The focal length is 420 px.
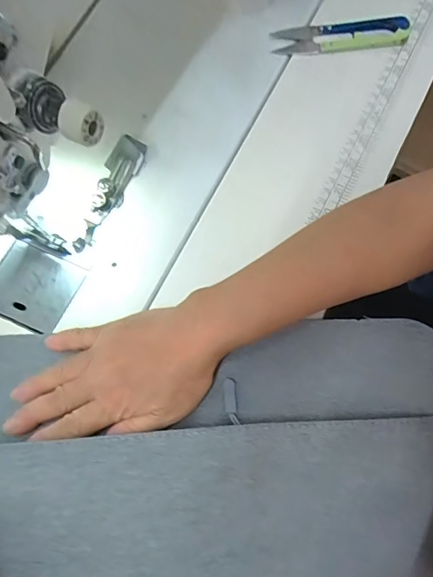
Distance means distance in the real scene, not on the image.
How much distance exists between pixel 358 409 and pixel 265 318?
98mm

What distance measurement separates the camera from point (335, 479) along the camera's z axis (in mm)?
259

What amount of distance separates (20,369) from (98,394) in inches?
2.94

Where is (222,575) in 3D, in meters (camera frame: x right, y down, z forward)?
(0.004, 0.187, 0.249)

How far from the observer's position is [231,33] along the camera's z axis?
1.394 feet

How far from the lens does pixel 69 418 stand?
11.28 inches

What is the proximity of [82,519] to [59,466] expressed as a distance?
35mm

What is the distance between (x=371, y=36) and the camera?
39.4 centimetres

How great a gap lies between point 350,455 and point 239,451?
0.075 metres

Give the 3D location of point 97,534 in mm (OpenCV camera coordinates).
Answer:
(-69, 152, 253)

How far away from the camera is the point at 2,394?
0.322 metres

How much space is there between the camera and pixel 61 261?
36.0cm

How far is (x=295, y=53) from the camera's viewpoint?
1.335 ft

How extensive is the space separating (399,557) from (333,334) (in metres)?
0.168

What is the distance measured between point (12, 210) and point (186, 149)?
15.4 centimetres

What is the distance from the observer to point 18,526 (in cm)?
26.1

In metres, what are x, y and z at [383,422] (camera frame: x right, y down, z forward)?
(0.115, 0.094, 0.263)

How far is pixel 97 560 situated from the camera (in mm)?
250
